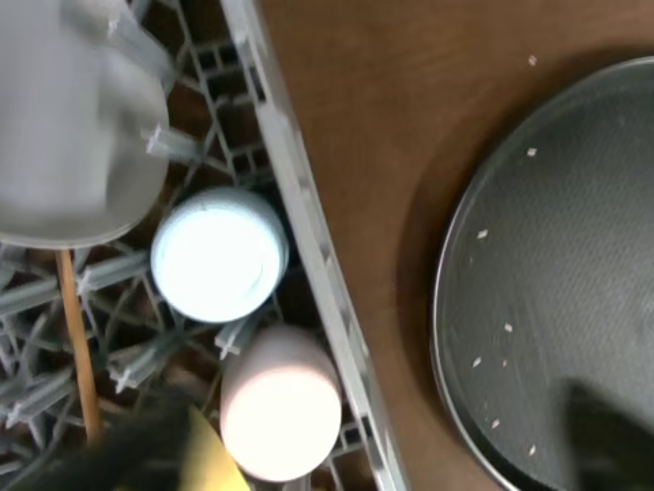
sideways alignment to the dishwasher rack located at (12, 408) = 23.3 cm to the left.
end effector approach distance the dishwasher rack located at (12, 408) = 13.2 cm.
